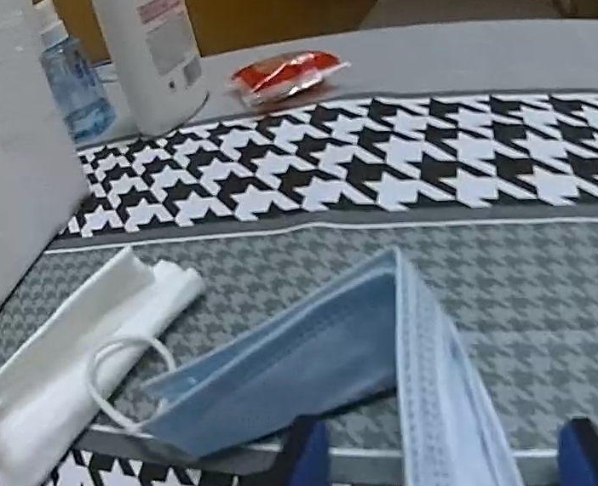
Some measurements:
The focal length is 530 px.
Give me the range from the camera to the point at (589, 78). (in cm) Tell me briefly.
It's 28.7 cm away.
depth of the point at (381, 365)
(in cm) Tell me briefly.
14.5 cm or so.
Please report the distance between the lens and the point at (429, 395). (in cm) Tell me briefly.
Close to 10.7 cm.
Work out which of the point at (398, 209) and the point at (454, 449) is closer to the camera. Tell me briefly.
It looks like the point at (454, 449) is nearer.
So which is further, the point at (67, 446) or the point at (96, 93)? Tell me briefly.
The point at (96, 93) is more distant.
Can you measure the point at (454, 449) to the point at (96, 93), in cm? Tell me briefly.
Just about 42.5 cm.
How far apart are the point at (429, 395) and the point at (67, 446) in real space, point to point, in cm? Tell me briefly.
Somewhere around 13.9 cm.
